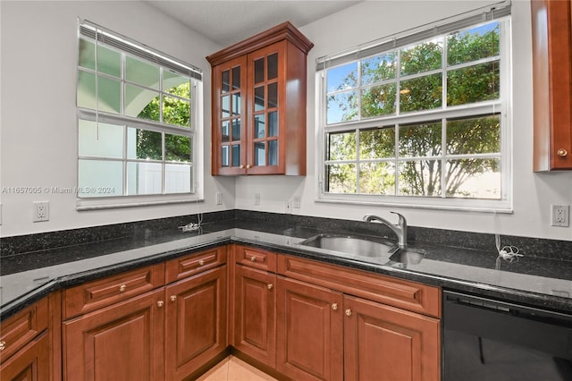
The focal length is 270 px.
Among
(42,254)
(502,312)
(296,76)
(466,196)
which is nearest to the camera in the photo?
(502,312)

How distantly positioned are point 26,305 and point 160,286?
62 cm

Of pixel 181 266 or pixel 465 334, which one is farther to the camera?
pixel 181 266

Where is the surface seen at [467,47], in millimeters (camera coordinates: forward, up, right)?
(1765, 938, 1197)

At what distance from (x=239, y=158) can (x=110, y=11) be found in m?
1.37

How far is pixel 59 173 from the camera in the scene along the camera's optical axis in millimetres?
1660

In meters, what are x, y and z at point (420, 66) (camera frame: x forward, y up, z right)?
(1.93, 0.89, 0.97)

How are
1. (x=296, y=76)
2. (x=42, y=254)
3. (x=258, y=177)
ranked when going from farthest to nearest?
(x=258, y=177)
(x=296, y=76)
(x=42, y=254)

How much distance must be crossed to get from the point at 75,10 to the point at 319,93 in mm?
1780

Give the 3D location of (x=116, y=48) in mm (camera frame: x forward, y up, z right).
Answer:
(1939, 1025, -1225)

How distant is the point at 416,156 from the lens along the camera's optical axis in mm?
1945

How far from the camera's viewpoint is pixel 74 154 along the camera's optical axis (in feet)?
5.66

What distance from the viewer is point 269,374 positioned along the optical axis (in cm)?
187

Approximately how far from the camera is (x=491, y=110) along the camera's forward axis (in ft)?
5.49

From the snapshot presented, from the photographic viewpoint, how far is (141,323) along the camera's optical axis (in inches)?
58.0

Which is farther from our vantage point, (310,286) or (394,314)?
(310,286)

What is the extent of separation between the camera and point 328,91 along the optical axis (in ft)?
7.64

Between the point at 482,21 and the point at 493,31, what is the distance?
0.33ft

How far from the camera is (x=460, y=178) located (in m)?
1.79

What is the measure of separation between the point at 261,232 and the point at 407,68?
165 centimetres

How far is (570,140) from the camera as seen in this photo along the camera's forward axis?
3.81 ft

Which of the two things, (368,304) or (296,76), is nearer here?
(368,304)

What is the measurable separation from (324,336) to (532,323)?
0.96 metres
